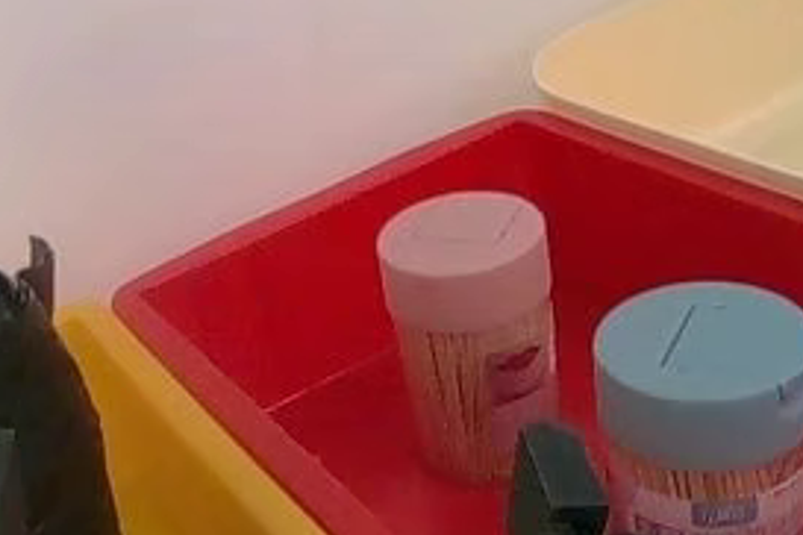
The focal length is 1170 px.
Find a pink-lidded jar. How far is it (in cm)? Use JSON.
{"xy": [466, 339], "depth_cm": 33.8}
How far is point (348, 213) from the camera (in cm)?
41.5
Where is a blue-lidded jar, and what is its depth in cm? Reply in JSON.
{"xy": [704, 424], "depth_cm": 25.7}
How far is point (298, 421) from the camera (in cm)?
42.0
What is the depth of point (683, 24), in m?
0.496
